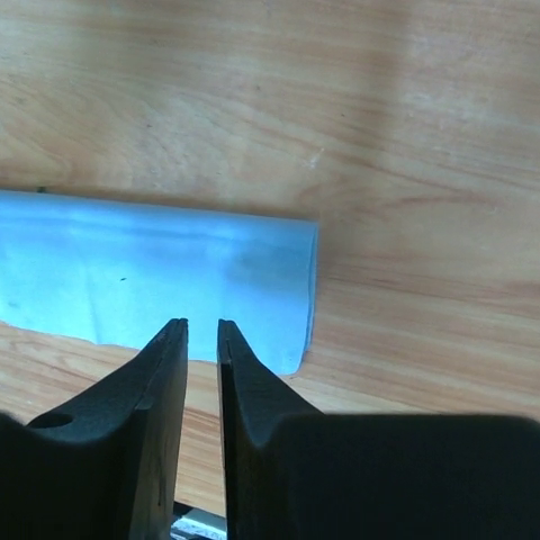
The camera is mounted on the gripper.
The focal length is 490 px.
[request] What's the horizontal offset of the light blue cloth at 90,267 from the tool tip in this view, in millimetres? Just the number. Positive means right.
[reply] -44
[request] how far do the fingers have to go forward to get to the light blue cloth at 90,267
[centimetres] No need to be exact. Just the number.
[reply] 4
